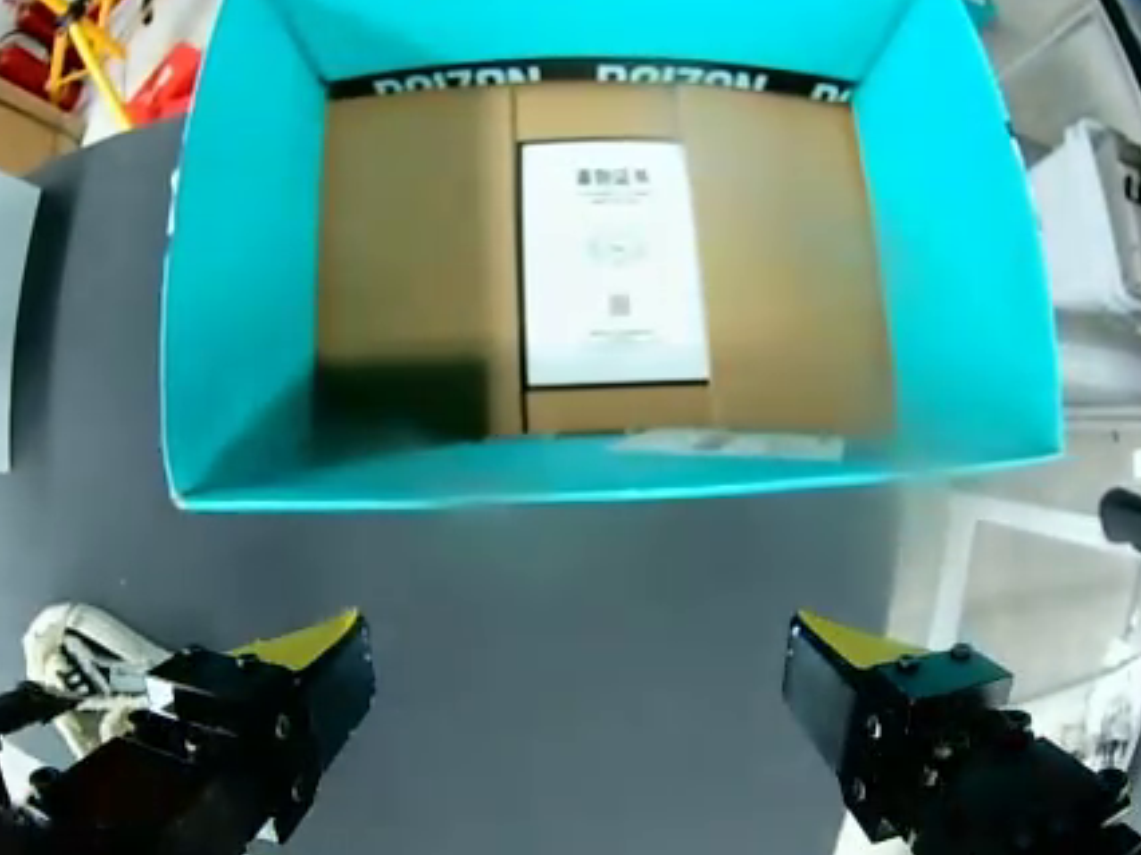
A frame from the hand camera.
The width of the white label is 4 inches.
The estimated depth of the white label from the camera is 14 inches.
